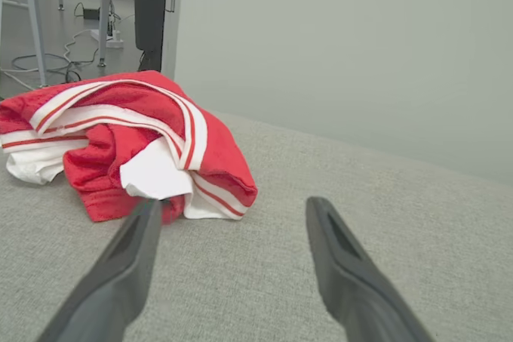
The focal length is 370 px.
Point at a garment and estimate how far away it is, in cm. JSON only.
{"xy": [127, 145], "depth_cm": 27.6}
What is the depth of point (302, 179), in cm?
36.7
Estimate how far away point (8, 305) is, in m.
0.219
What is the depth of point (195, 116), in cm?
30.1
